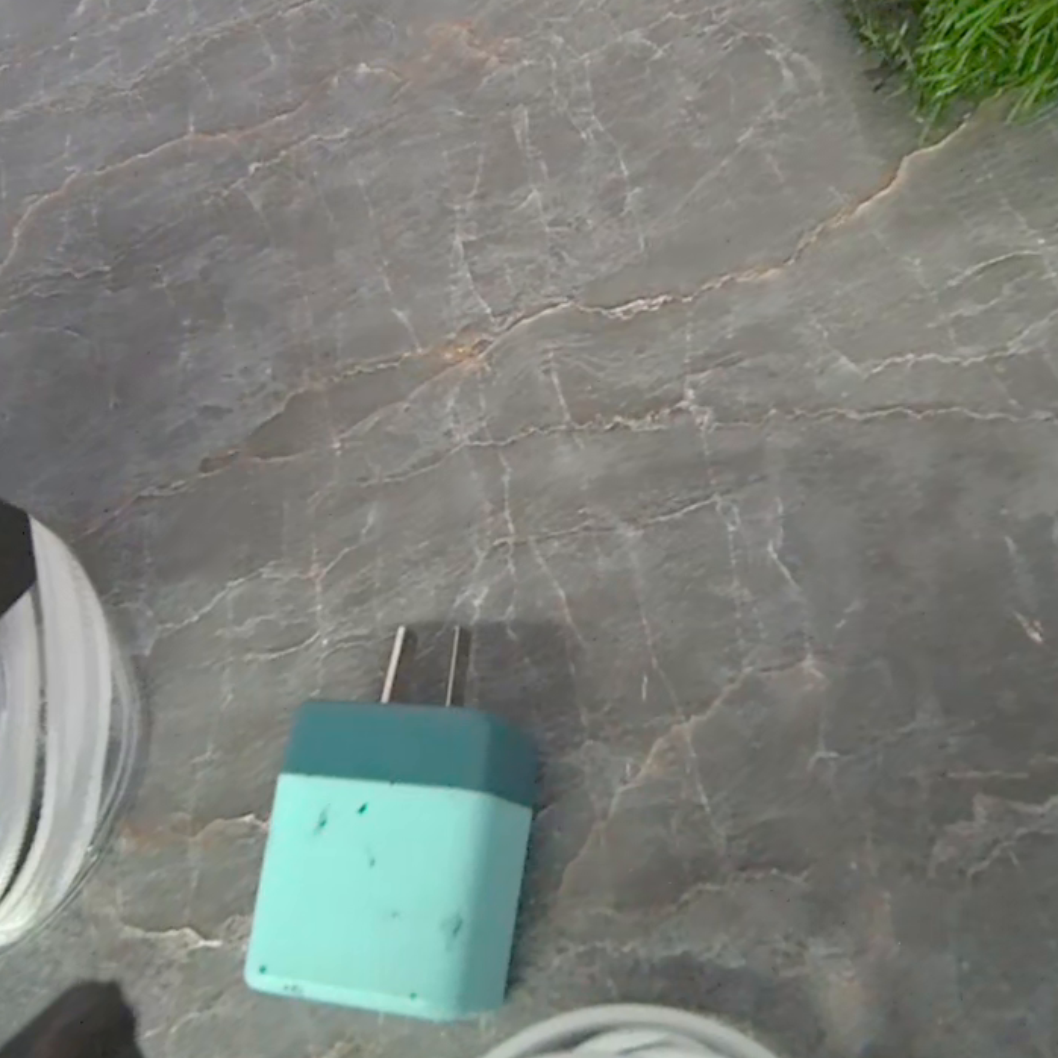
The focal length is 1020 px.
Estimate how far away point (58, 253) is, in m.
0.299
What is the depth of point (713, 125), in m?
0.244
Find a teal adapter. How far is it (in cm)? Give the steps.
Position in the image: (391, 869)
Endpoints: (273, 797), (528, 837)
Size in pixels = √((528 − 273)² + (837 − 797)²) = 258 px
Physical size ≈ 4.5 cm
Distance from the camera = focal length × physical size / size in pixels = 1020 × 4.5 / 258 = 17.8 cm
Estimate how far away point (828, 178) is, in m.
0.228
